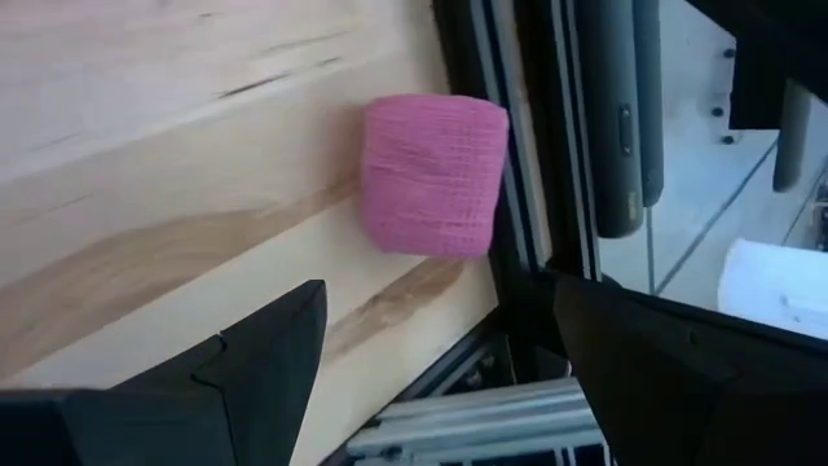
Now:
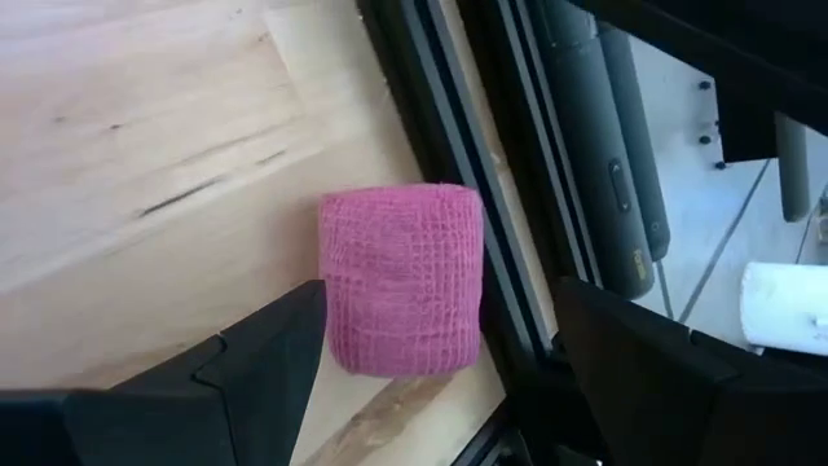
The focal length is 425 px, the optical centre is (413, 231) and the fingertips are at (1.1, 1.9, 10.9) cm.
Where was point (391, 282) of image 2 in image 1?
[426, 176]
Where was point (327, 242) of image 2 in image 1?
[374, 138]
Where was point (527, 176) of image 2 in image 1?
[543, 111]
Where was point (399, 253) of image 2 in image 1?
[436, 151]
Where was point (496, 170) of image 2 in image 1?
[517, 101]
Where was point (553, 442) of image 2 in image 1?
[533, 342]
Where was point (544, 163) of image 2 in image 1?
[561, 99]
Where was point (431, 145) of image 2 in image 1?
[464, 68]
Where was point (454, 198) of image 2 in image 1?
[488, 111]
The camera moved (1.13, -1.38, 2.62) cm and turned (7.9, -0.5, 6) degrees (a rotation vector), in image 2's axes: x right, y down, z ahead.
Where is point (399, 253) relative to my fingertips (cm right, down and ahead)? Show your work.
In image 1: (436, 151)
Lens distortion: small
Corrected for the turn = (436, 151) rotated by (-7.9, 0.5, -6) degrees = (434, 208)
Disparity in y = 208 - 253 = -45 px
Pixels from centre = 208 - 231 = -23 px
Depth = (focal length * move down - pixels from centre * move ahead) / disparity = (425 * (-1.38) - (-23) * 2.62) / (-45) = (-586.5 - (-60.26)) / (-45) = -526.24 / (-45) = 11.7 cm
Right of the camera = (x - centre x) * depth / focal length = (399 - 413) * 11.7 / 425 = -0.4 cm
Down from the camera = (y - centre y) * depth / focal length = (253 - 231) * 11.7 / 425 = 0.6 cm
From the fingertips = (right, down, depth) - fingertips = (-0.4, 0.6, 11.7) - (1.1, 1.9, 10.9) = (-1.5, -1.3, 0.8) cm
If I closed now, would that point be between the fingertips? maybe
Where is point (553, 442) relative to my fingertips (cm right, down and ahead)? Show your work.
In image 1: (533, 342)
Lens distortion: small
Corrected for the turn = (533, 342) rotated by (-7.9, 0.5, -6) degrees = (557, 393)
Disparity in y = 393 - 442 = -49 px
Pixels from centre = 393 - 231 = 162 px
Depth = (focal length * move down - pixels from centre * move ahead) / disparity = (425 * (-1.38) - 162 * 2.62) / (-49) = (-586.5 - 424.44) / (-49) = -1010.94 / (-49) = 20.6 cm
Right of the camera = (x - centre x) * depth / focal length = (553 - 413) * 20.6 / 425 = 6.8 cm
Down from the camera = (y - centre y) * depth / focal length = (442 - 231) * 20.6 / 425 = 10.2 cm
From the fingertips = (right, down, depth) - fingertips = (6.8, 10.2, 20.6) - (1.1, 1.9, 10.9) = (5.7, 8.3, 9.7) cm
If I closed now, would that point be between the fingertips? no
